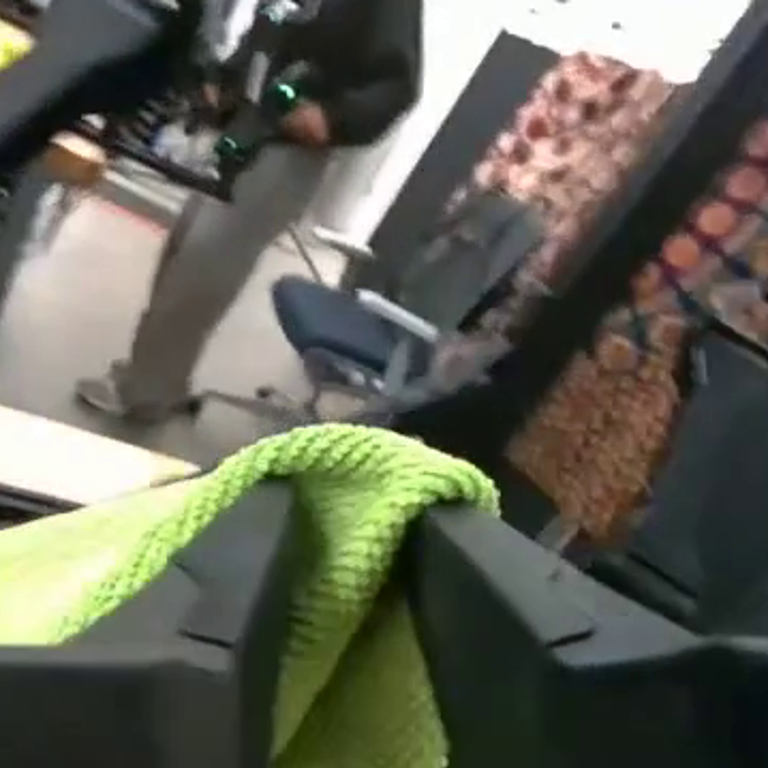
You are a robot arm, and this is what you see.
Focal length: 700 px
the move, not forward, that aims the claw at the green towel at x=369, y=715? 0.002 m right; 0.026 m down.
